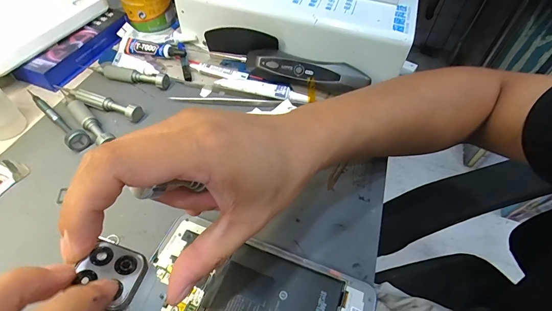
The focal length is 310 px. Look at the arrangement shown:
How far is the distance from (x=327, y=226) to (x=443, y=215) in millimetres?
238

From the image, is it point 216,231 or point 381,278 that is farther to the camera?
point 381,278

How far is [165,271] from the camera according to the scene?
0.726 ft

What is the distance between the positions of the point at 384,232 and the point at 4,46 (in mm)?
529

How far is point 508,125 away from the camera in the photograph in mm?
250

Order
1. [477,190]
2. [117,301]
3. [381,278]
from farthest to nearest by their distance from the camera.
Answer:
[381,278], [477,190], [117,301]

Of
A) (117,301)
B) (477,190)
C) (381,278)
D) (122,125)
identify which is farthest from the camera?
(381,278)

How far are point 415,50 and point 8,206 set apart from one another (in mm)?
1934

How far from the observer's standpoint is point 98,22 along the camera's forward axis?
1.296 ft

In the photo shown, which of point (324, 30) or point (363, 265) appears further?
point (324, 30)

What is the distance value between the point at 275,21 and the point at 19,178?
11.66 inches

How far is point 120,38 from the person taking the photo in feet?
1.326

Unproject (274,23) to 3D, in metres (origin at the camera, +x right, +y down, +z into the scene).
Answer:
(-0.001, -0.152, 0.353)

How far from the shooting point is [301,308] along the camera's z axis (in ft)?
0.684

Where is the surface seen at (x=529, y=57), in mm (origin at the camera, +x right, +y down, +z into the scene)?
(870, -335, 1047)

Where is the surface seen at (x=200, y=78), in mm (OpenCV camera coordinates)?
(-93, -95, 376)

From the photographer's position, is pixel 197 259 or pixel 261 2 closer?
pixel 197 259

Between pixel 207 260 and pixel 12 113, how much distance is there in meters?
0.285

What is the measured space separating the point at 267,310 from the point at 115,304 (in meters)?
0.104

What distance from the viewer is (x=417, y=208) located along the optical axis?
0.421 metres

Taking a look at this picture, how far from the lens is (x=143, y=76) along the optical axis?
0.348 m

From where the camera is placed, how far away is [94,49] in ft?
1.265

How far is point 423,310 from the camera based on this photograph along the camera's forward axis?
0.427 meters
